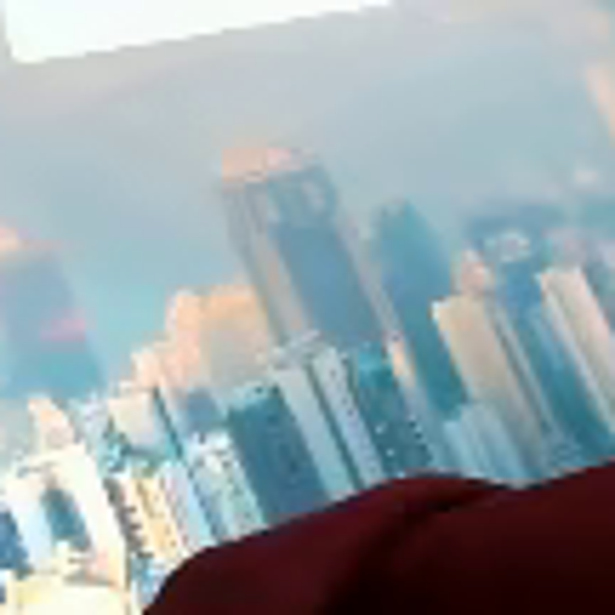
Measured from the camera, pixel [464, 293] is 828 mm away.
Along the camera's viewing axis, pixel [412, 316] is 816 mm out.
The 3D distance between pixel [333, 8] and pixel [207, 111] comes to 123 mm.
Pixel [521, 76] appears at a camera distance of 922 mm.
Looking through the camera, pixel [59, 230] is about 825 mm away.
